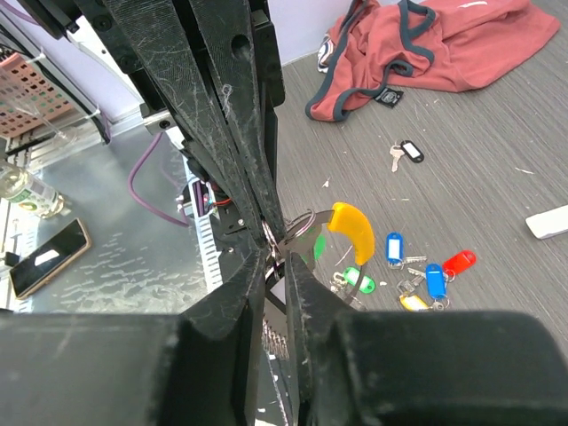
Q: Estimate the camera's range to the small metal key at (297, 242). (in centimetres) A rough figure will do.
A: Roughly 16 cm
Q: Distance of point (272, 170) from the lens? (in centimetres) A rough figure will do.
A: Roughly 17 cm
Q: From this vantage point, how far off is the black-tagged key at (410, 151)? (in centimetres) A rough figure will do.
A: Roughly 57 cm
